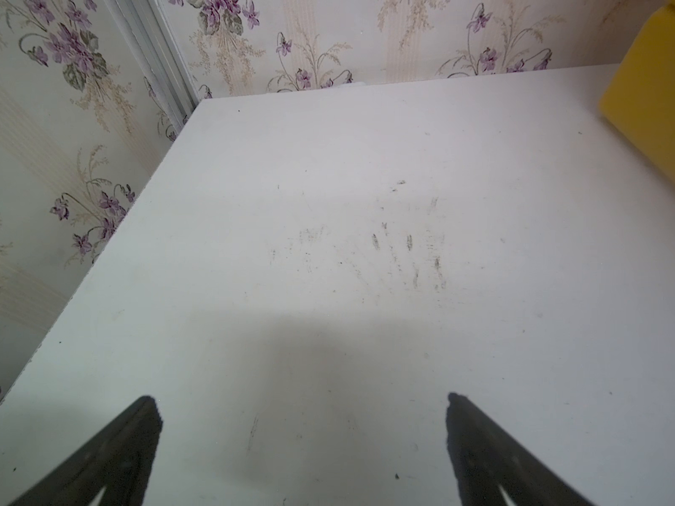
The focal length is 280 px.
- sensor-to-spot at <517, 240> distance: 22 cm
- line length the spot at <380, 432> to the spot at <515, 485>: 10 cm
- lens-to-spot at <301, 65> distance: 38 cm
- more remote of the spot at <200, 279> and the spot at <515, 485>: the spot at <200, 279>
